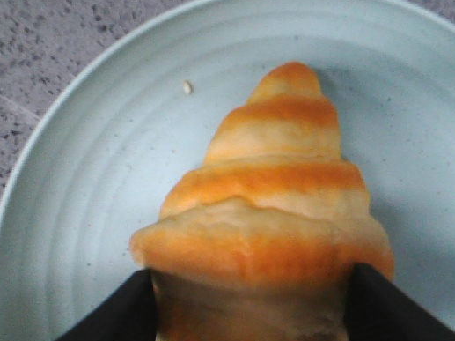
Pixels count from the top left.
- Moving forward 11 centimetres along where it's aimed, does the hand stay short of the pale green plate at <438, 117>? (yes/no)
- no
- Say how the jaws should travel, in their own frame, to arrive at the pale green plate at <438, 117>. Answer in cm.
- right 7.2 centimetres, up 3.5 centimetres, forward 6.9 centimetres
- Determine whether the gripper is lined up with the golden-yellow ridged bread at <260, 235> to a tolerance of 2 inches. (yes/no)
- yes
